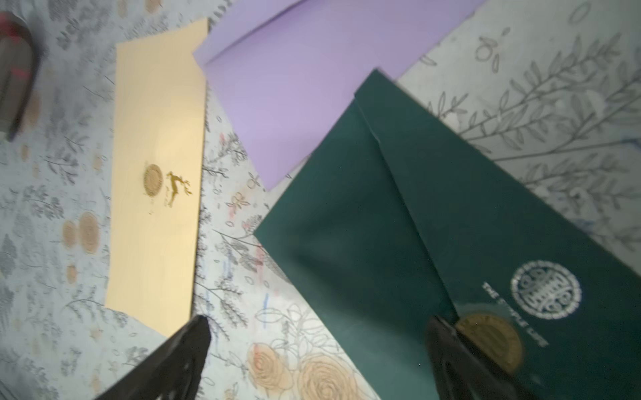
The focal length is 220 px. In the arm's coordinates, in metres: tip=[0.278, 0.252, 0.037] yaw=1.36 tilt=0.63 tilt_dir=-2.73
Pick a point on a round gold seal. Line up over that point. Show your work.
Round gold seal: at (490, 331)
Where the gripper would land: (338, 303)
Offset right in the image: about 0.066 m
Offset up in the image: about 0.000 m
Image right, in the arm's axes = (cos(yaw), sin(yaw)) = (cos(1.36), sin(1.36)) = (0.209, 0.978)
Image up, in the arm's axes = (-sin(yaw), cos(yaw)) = (-0.978, 0.209)
Move = offset right * image right + offset up * image up = 0.066 * (0.209, 0.978) + 0.000 * (-0.978, 0.209) = (0.014, 0.065) m
Target = tip + move = (0.278, 0.252) + (0.014, 0.065) = (0.292, 0.317) m
Distance to move = sqrt(0.014^2 + 0.065^2) = 0.066 m
Lined up already (within 0.02 m)? 0.066 >= 0.02, so no
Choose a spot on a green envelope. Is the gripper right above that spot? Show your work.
Green envelope: at (401, 231)
Where the gripper would land: (338, 303)
Offset right in the image: about 0.032 m
Offset up in the image: about 0.037 m
Image right, in the arm's axes = (cos(yaw), sin(yaw)) = (cos(1.36), sin(1.36)) = (0.209, 0.978)
Image up, in the arm's axes = (-sin(yaw), cos(yaw)) = (-0.978, 0.209)
Move = offset right * image right + offset up * image up = 0.032 * (0.209, 0.978) + 0.037 * (-0.978, 0.209) = (-0.029, 0.039) m
Target = tip + move = (0.278, 0.252) + (-0.029, 0.039) = (0.249, 0.291) m
Distance to move = sqrt((-0.029)^2 + 0.039^2) = 0.049 m
Lined up (within 0.02 m)? 0.049 >= 0.02, so no
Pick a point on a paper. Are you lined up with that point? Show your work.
Paper: at (159, 118)
Where the gripper would land: (338, 303)
Offset right in the image: about -0.147 m
Offset up in the image: about 0.113 m
Image right, in the arm's axes = (cos(yaw), sin(yaw)) = (cos(1.36), sin(1.36)) = (0.209, 0.978)
Image up, in the arm's axes = (-sin(yaw), cos(yaw)) = (-0.978, 0.209)
Move = offset right * image right + offset up * image up = -0.147 * (0.209, 0.978) + 0.113 * (-0.978, 0.209) = (-0.141, -0.120) m
Target = tip + move = (0.278, 0.252) + (-0.141, -0.120) = (0.137, 0.132) m
Distance to move = sqrt((-0.141)^2 + (-0.120)^2) = 0.185 m
Lined up (within 0.02 m)? 0.185 >= 0.02, so no
